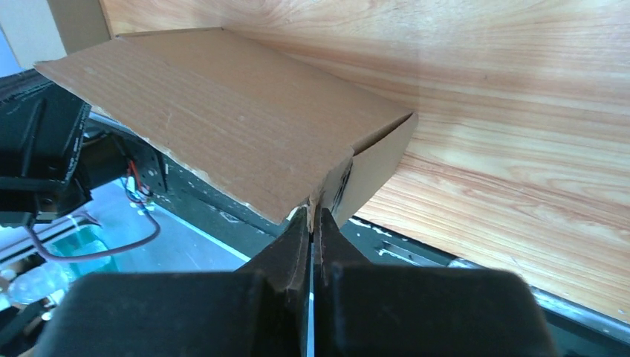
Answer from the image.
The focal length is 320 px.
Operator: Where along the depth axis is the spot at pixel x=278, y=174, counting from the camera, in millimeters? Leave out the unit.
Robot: 130
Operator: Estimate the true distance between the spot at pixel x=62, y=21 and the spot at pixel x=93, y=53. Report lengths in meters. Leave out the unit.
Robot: 0.222
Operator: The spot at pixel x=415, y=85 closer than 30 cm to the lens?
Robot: yes
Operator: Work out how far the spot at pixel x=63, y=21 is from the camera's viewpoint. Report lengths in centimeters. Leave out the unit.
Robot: 33.2
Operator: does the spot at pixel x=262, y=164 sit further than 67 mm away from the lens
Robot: yes
